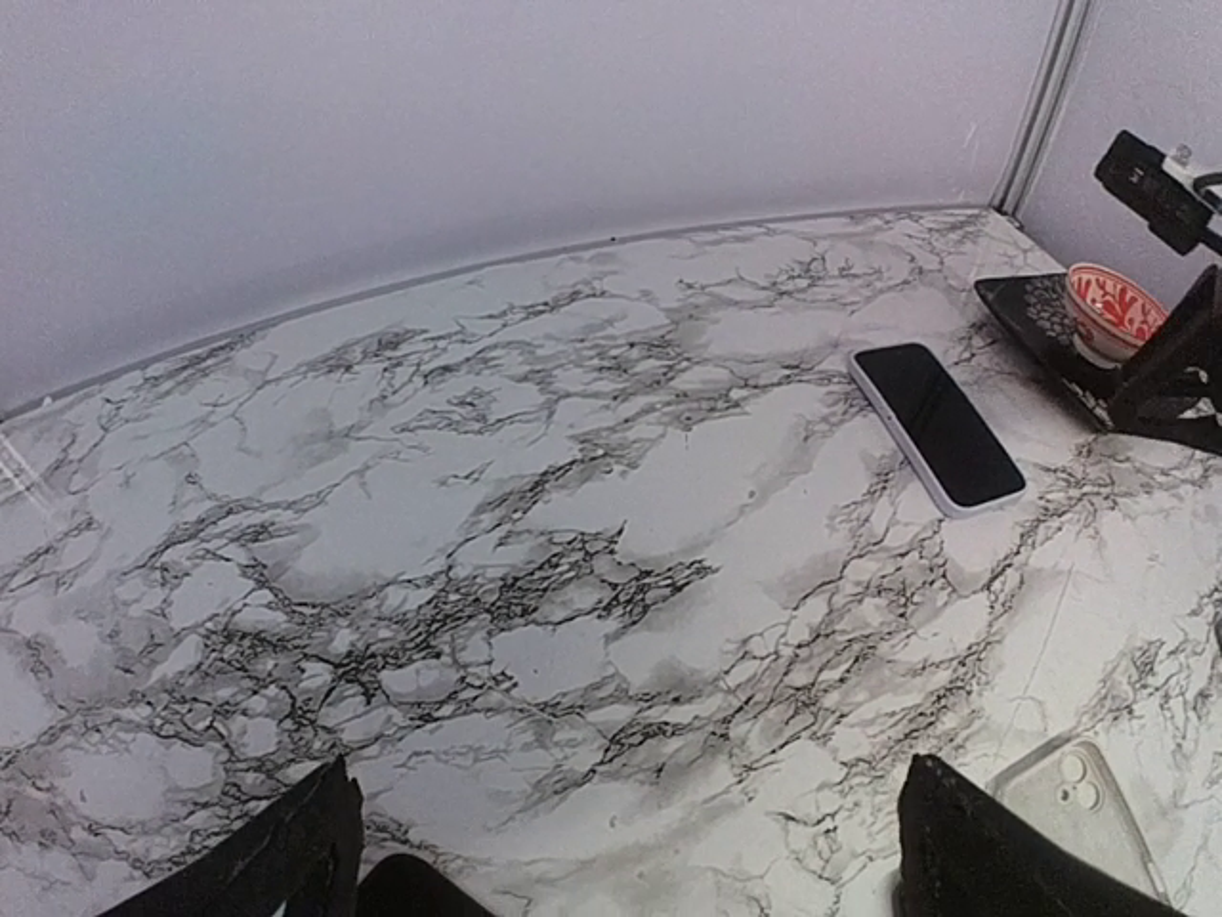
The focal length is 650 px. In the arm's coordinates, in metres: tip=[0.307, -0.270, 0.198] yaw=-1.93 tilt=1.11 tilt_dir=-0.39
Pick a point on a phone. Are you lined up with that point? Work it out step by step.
Phone: pixel (965, 467)
Where the gripper would land if lowered straight down: (606, 874)
Error right in the picture: about 0.229 m
Error up in the picture: about 0.221 m
Picture right, in the arm's axes = (cos(yaw), sin(yaw)) = (cos(-1.93), sin(-1.93)) = (-0.352, -0.936)
Picture up, in the arm's axes = (-sin(yaw), cos(yaw)) = (0.936, -0.352)
Move = error right * picture right + error up * picture up = 0.229 * (-0.352, -0.936) + 0.221 * (0.936, -0.352) = (0.126, -0.292) m
Goal = tip + move = (0.307, -0.270) + (0.126, -0.292) = (0.433, -0.562) m
Length of the move = sqrt(0.126^2 + (-0.292)^2) = 0.318 m
Lined up (within 0.02 m)? 0.318 >= 0.02, so no
